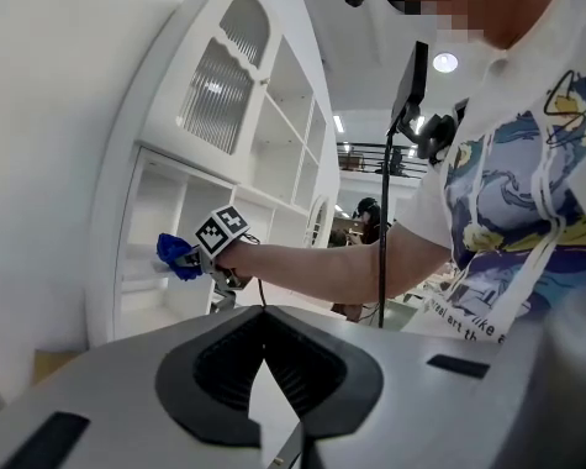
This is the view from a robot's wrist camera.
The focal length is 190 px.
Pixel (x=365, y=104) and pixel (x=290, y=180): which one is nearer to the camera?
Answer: Pixel (x=290, y=180)
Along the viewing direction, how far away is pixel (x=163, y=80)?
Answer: Around 21.5cm
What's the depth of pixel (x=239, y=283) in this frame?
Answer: Around 37.1cm
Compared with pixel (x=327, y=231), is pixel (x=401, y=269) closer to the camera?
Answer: Yes
